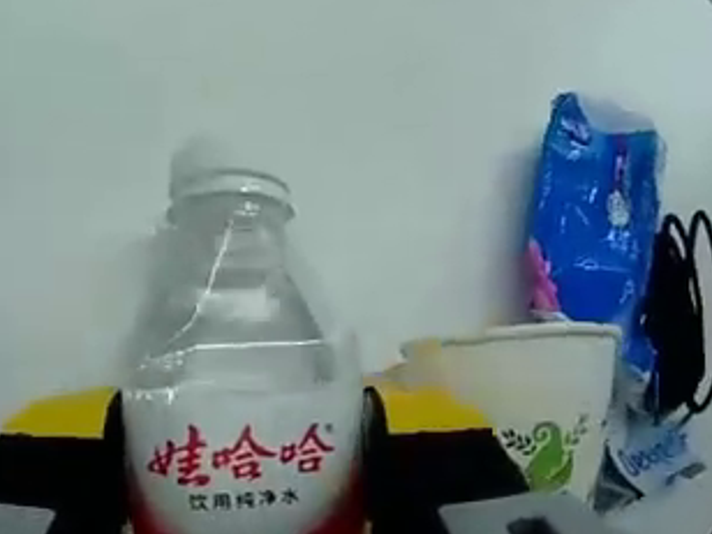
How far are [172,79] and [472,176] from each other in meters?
0.141

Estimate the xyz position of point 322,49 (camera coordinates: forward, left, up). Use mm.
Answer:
(213, 13, 101)

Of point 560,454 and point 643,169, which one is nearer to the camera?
point 560,454

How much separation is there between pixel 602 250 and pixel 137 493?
0.197 meters

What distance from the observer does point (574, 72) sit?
1.039ft

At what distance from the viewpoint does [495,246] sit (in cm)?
21.4

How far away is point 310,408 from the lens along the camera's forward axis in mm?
88

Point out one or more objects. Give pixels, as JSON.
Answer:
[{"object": "water bottle", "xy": [239, 426]}]

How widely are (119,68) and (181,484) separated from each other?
6.24 inches

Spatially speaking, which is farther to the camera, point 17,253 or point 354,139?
point 354,139

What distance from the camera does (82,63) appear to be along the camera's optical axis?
15.8 centimetres

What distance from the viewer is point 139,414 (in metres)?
0.085

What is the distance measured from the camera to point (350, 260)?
180mm

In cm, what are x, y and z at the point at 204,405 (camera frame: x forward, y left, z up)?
(8.3, 2.6, -2.6)

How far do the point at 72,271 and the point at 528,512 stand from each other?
138 mm

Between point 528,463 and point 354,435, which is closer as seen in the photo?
point 354,435

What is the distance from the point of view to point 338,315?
170mm

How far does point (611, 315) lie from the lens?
0.606 ft
